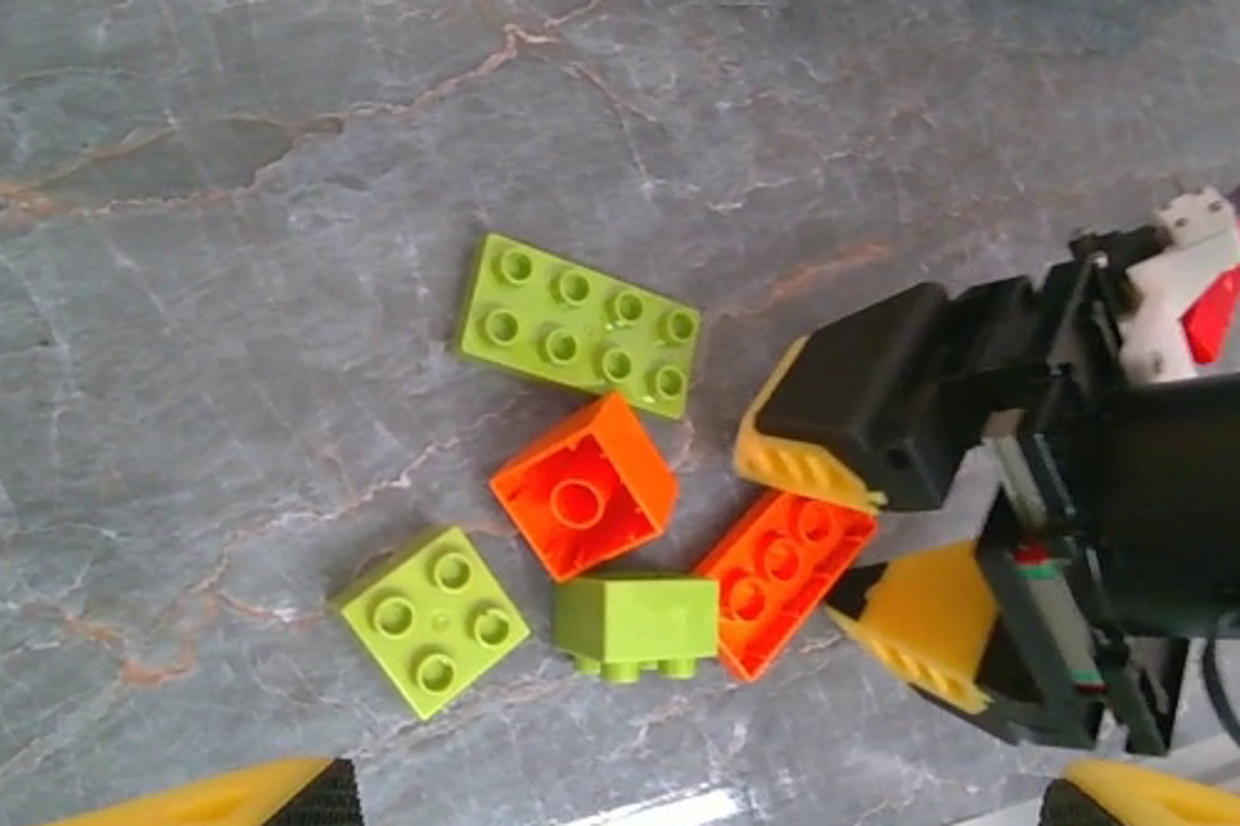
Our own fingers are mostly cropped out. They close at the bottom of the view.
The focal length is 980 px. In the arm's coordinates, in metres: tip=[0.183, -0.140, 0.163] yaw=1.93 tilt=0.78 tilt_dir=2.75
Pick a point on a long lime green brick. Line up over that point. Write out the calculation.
Long lime green brick: at (541, 316)
Spot straight below the gripper: (334, 650)
Gap right in the picture ≈ 0.046 m
Gap up in the picture ≈ 0.081 m
Picture right, in the arm's axes = (cos(yaw), sin(yaw)) = (cos(1.93), sin(1.93)) = (-0.352, 0.936)
Picture up, in the arm's axes = (-sin(yaw), cos(yaw)) = (-0.936, -0.352)
Move = gap right · picture right + gap up · picture up = 0.046 · (-0.352, 0.936) + 0.081 · (-0.936, -0.352) = (-0.092, 0.015) m
New position = tip + move = (0.183, -0.140) + (-0.092, 0.015) = (0.091, -0.125) m
Distance to move = √((-0.092)² + 0.015²) = 0.093 m
Already lined up (within 0.02 m)? 0.093 ≥ 0.02, so no
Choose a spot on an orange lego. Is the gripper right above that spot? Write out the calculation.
Orange lego: at (591, 492)
Spot straight below the gripper: (334, 650)
Gap right in the picture ≈ 0.054 m
Gap up in the picture ≈ 0.036 m
Picture right, in the arm's axes = (cos(yaw), sin(yaw)) = (cos(1.93), sin(1.93)) = (-0.352, 0.936)
Picture up, in the arm's axes = (-sin(yaw), cos(yaw)) = (-0.936, -0.352)
Move = gap right · picture right + gap up · picture up = 0.054 · (-0.352, 0.936) + 0.036 · (-0.936, -0.352) = (-0.053, 0.038) m
New position = tip + move = (0.183, -0.140) + (-0.053, 0.038) = (0.130, -0.102) m
Distance to move = √((-0.053)² + 0.038²) = 0.065 m
Lined up (within 0.02 m)? 0.065 ≥ 0.02, so no
